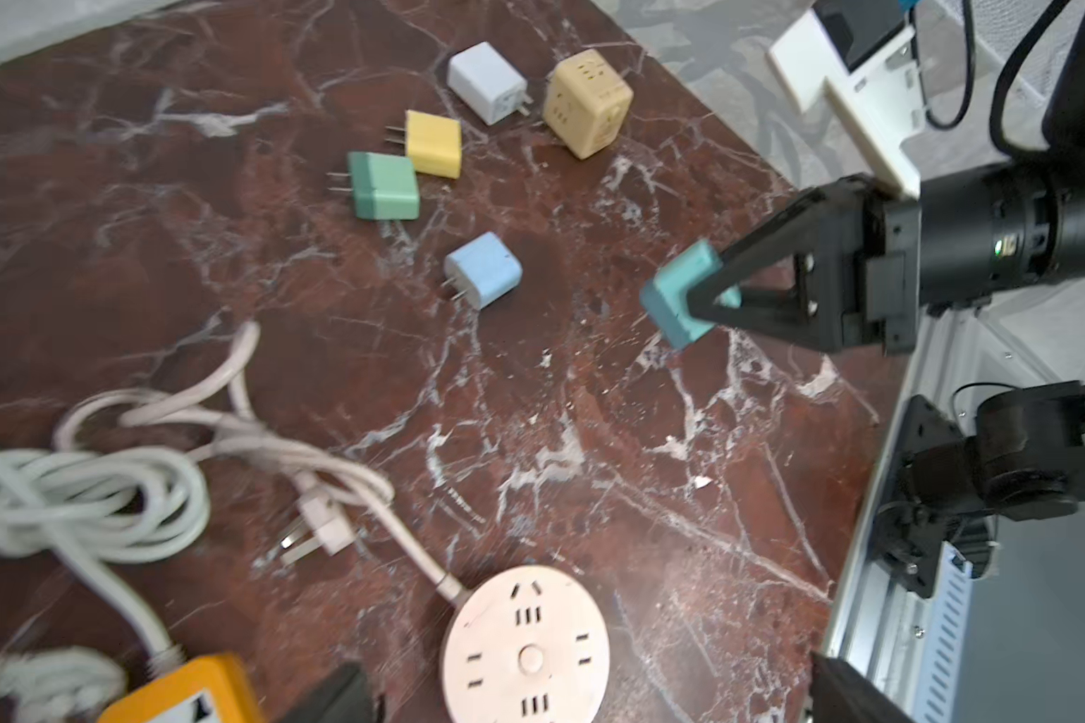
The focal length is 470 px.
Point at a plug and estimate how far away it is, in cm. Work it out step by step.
Pixel: (488, 82)
Edges: (466, 104), (508, 62)
Span in the image = √((508 − 466)² + (104 − 62)²) = 59 px
Physical span ≈ 5.4 cm
Distance from the camera = focal length × physical span / span in the image = 470 × 5.4 / 59 = 43.0 cm
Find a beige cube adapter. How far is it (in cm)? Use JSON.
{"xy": [586, 106], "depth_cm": 42.7}
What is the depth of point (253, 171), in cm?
35.2
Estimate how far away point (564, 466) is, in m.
0.361
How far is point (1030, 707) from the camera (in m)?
0.436
